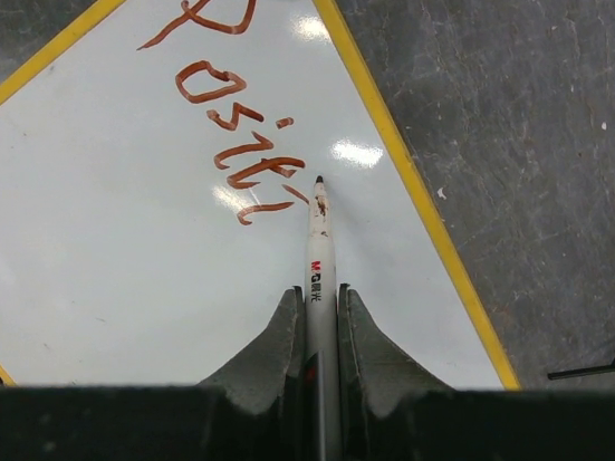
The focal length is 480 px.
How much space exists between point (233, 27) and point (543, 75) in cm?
37.3

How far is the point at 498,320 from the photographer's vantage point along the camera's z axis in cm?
44.2

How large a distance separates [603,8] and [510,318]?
31.7 centimetres

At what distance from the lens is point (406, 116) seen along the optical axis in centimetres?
40.2

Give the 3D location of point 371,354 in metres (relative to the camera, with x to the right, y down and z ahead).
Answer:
(0.012, 0.024, 0.092)

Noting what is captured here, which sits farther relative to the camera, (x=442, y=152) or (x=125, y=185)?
(x=442, y=152)

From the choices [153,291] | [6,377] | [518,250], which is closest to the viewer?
[153,291]

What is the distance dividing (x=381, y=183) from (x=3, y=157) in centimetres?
17.5

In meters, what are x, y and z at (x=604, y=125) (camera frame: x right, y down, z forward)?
(0.298, -0.105, 0.470)

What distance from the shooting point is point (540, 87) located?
0.443m

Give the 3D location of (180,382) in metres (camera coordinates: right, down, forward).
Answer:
(-0.067, 0.080, 0.255)

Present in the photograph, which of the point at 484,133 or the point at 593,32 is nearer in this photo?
the point at 484,133

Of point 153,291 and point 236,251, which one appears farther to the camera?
point 153,291

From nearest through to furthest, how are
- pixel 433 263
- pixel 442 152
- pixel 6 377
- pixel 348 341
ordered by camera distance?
1. pixel 348 341
2. pixel 433 263
3. pixel 6 377
4. pixel 442 152

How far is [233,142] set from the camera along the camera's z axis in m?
0.192

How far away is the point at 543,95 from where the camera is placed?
44.5cm

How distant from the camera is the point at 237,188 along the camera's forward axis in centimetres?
20.0

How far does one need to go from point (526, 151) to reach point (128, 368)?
0.380 metres

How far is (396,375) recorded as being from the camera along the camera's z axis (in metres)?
0.080

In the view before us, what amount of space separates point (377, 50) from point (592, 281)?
31.8cm

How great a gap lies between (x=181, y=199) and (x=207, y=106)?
0.142ft

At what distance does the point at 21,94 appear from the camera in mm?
212

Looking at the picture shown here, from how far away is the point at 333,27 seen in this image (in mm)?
164
